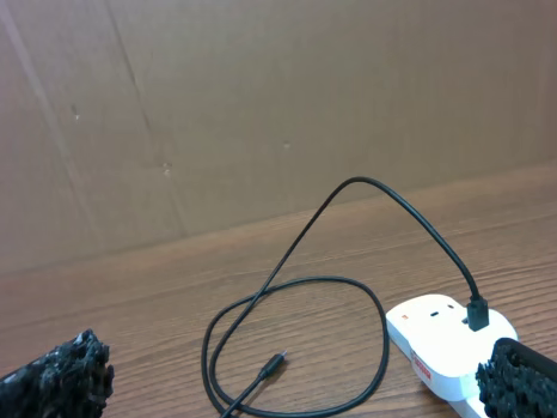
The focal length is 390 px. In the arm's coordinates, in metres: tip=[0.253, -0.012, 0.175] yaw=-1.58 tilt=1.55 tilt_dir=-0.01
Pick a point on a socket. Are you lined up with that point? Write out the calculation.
Socket: pixel (442, 335)
Spot straight below the gripper: below the image
Offset right in the image ≈ 0.071 m
Offset up in the image ≈ 0.136 m
Image right, in the arm's axes = (cos(yaw), sin(yaw)) = (cos(-1.58), sin(-1.58)) = (-0.009, -1.000)
Image up, in the arm's axes = (-sin(yaw), cos(yaw)) = (1.000, -0.009)
Move = offset right × image right + offset up × image up = 0.071 × (-0.009, -1.000) + 0.136 × (1.000, -0.009) = (0.135, -0.072) m
Target = tip + move = (0.253, -0.012) + (0.135, -0.072) = (0.388, -0.084) m
Distance to move = √(0.135² + (-0.072)²) = 0.153 m
Lined up (within 0.02 m)? 0.153 ≥ 0.02, so no
